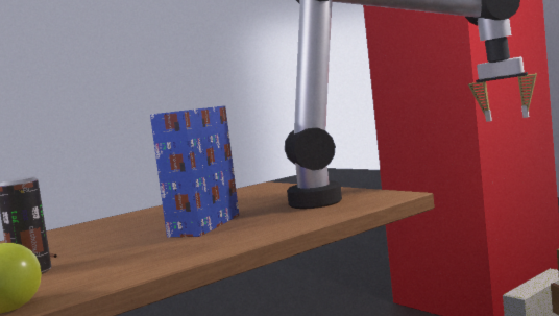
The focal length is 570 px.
Let me know the depth of the can near column 24, row 217. [millimeters] Use a full sentence.
The z-distance from the camera to the can near column 24, row 217 is 787 millimeters.
What's the as-the-crow-flies distance from the spot at pixel column 235, row 202 to the can near column 24, row 217, in millimeters? Use a full sentence.
A string stretched from the spot at pixel column 235, row 202 to the can near column 24, row 217 would measure 367 millimeters.
Relative to the camera, is the spot at pixel column 235, row 202 farther off than the spot at pixel column 520, row 197? (yes/no)
no
From where the camera sits, does the spot at pixel column 24, row 256 lie nearer than the spot at pixel column 324, row 164? (yes/no)
yes
Need to know the nearer one: the spot at pixel column 43, row 270 or the spot at pixel column 416, row 78. Use a full sentence.
Between the spot at pixel column 416, row 78 and the spot at pixel column 43, row 270, the nearer to the camera turns out to be the spot at pixel column 43, row 270.
Estimate the camera's range to the spot at pixel column 315, row 32. [millimeters] Use a full sentence.
Looking through the camera, the spot at pixel column 315, row 32 is about 1030 millimeters away.
What is the true 3D distance from the spot at pixel column 324, row 164 to the spot at pixel column 520, row 197, in millimeters? Use a full sentence.
The spot at pixel column 324, row 164 and the spot at pixel column 520, row 197 are 1399 millimeters apart.
How far is the spot at pixel column 315, row 32 away from the spot at pixel column 416, row 78, in millimeters? Use a full sentence.
The actual distance between the spot at pixel column 315, row 32 and the spot at pixel column 416, row 78 is close to 1211 millimeters.
